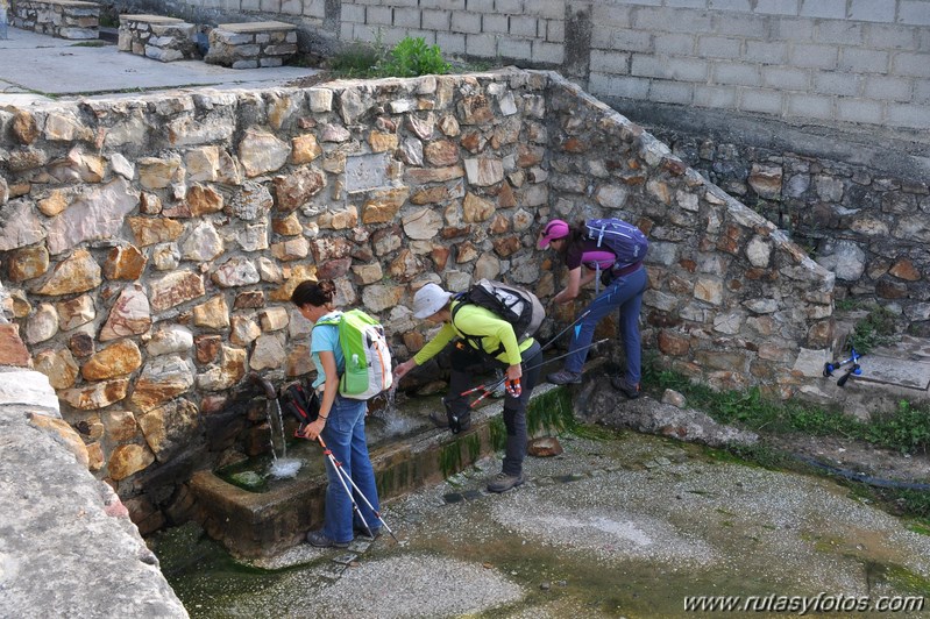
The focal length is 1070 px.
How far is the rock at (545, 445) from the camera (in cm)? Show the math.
Edge pixels: (527, 448), (562, 448)
Real span ≈ 23.2 cm
Span in pixels = 562 - 527 = 35 px
Distance = focal length × real span / span in pixels = 1070 × 23.2 / 35 = 709.3 cm
